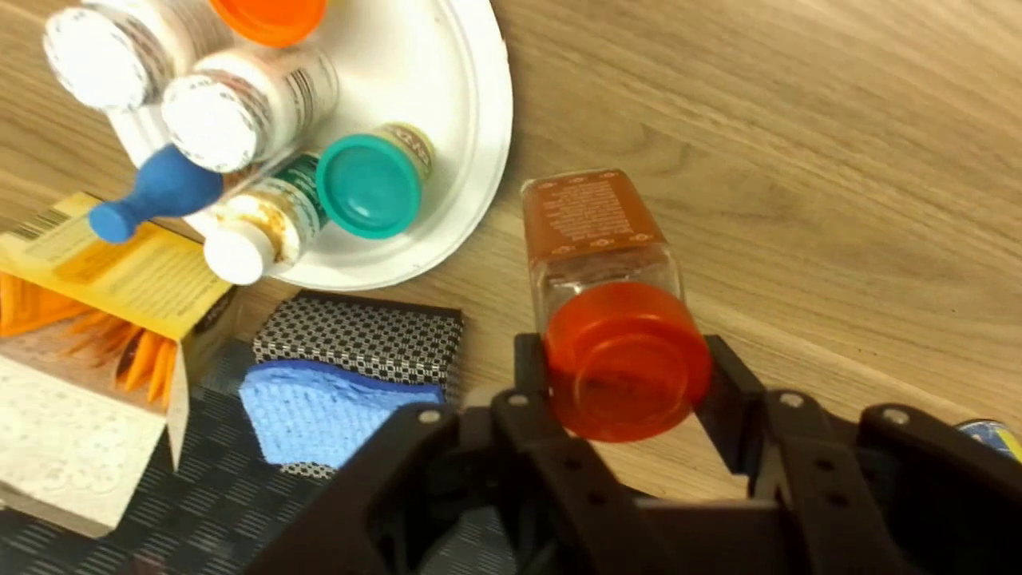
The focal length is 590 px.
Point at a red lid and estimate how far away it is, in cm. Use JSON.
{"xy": [623, 340], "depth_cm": 14.0}
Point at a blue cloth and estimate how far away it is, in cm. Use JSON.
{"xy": [317, 406], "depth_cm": 32.2}
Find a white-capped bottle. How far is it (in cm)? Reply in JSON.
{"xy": [253, 98], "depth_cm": 24.0}
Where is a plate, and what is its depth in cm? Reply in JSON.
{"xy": [417, 50], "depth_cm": 29.2}
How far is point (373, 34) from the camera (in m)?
0.291
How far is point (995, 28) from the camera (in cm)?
25.8
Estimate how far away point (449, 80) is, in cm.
29.6
